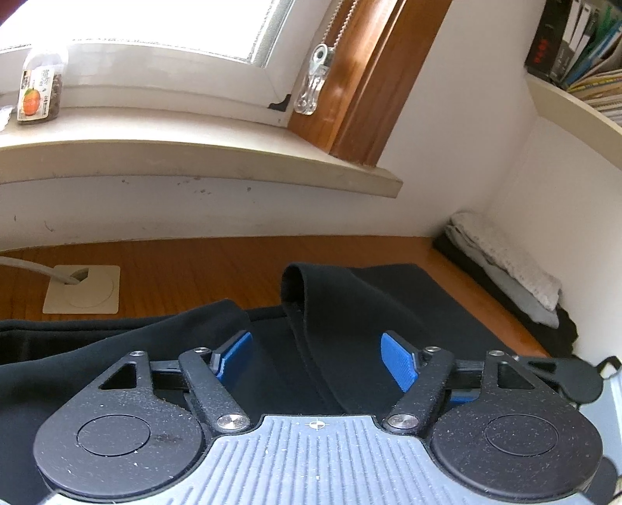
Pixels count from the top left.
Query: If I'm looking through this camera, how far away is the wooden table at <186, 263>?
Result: 9.7 inches or so.
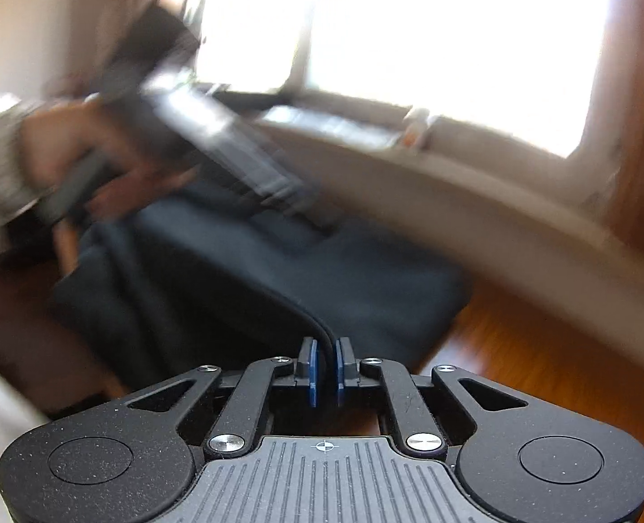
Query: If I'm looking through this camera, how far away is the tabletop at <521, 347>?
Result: 11.2 inches or so.
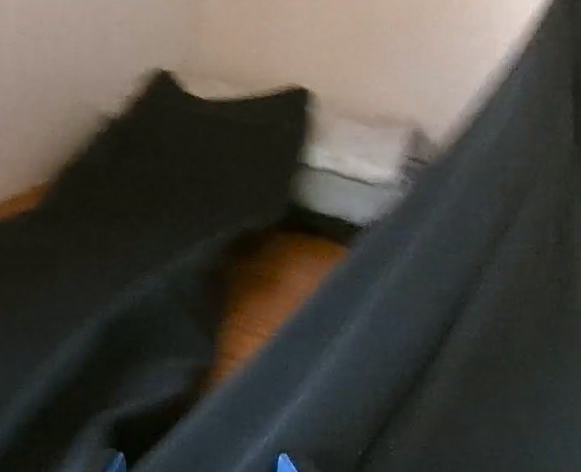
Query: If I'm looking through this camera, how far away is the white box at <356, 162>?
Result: 22.0 inches or so.
